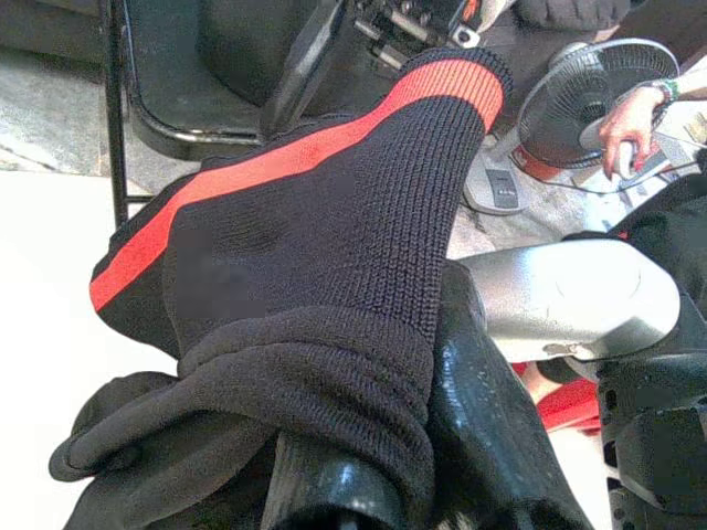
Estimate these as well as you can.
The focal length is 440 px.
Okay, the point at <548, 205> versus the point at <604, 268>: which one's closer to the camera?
The point at <604, 268>

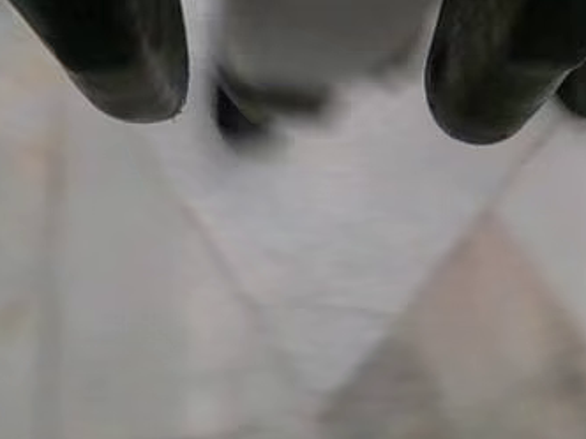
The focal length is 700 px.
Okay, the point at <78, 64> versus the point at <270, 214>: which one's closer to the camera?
The point at <78, 64>

